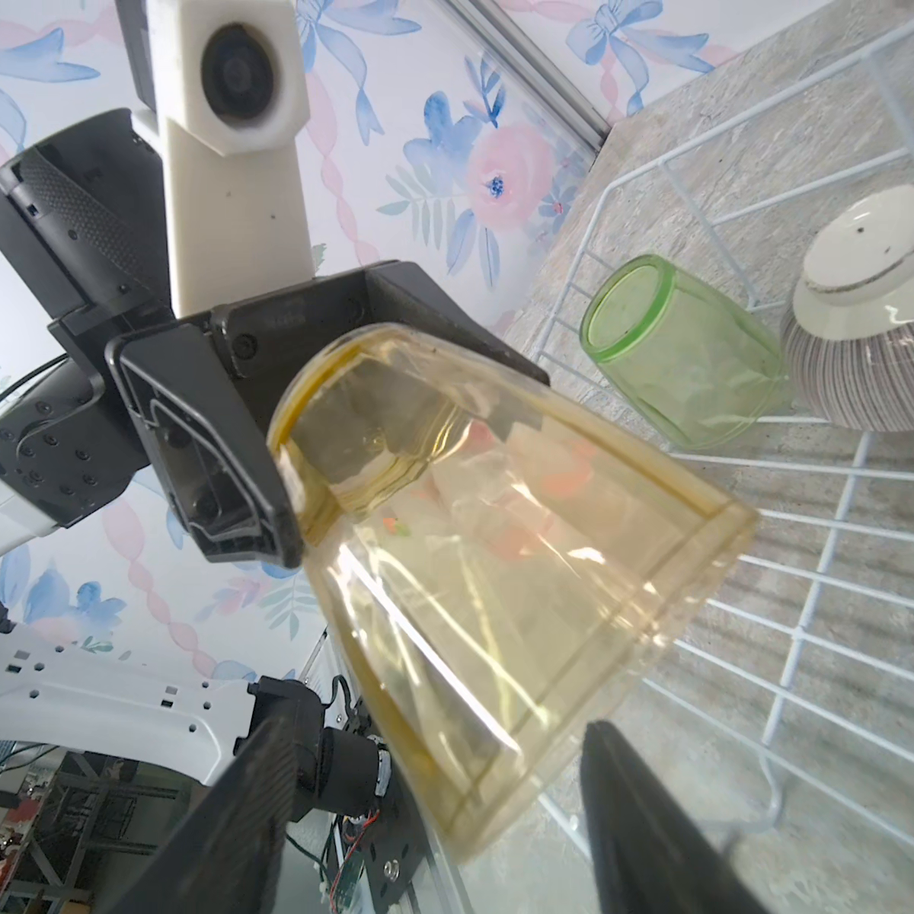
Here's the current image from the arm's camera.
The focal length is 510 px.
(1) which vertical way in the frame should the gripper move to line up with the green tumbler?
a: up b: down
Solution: a
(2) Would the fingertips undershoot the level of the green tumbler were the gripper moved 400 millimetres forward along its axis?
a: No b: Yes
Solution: a
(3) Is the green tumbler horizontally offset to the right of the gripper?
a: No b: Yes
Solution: b
